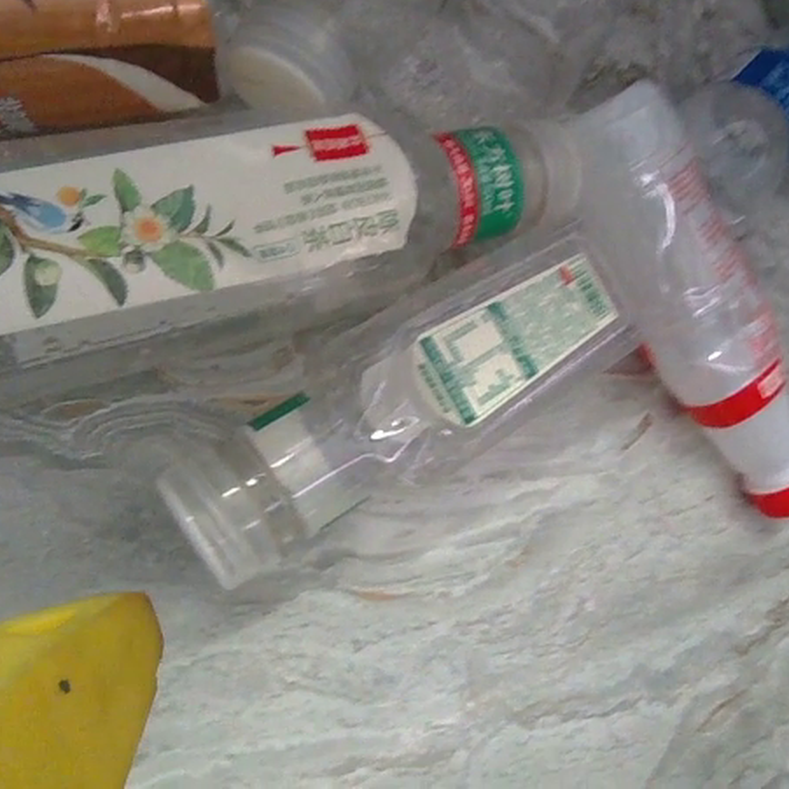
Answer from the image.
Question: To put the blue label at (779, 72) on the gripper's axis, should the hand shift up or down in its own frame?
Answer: up

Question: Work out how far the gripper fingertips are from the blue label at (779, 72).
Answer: about 31.2 centimetres

